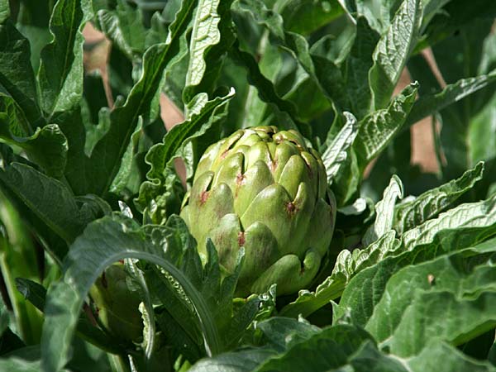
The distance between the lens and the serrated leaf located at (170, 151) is 83.3 cm.
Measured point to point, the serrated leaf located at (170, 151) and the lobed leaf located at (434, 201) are 17.6 cm apart.
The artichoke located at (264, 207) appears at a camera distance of 75.3 cm.
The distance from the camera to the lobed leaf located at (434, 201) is 81.0 cm.
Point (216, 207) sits 76.3 cm from the camera.
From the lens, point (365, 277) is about 72.6 cm away.
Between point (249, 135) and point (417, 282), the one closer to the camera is point (417, 282).
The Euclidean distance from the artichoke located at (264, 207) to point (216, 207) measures 3.1 cm.
